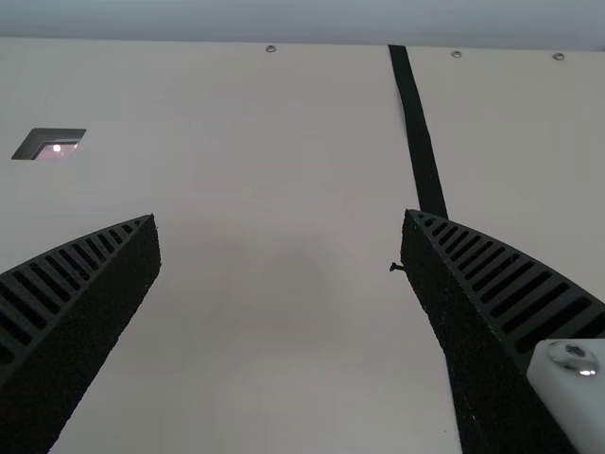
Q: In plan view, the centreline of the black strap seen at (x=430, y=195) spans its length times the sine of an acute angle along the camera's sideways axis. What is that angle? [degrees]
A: ~2°
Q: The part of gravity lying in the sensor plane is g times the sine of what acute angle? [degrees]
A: ~36°
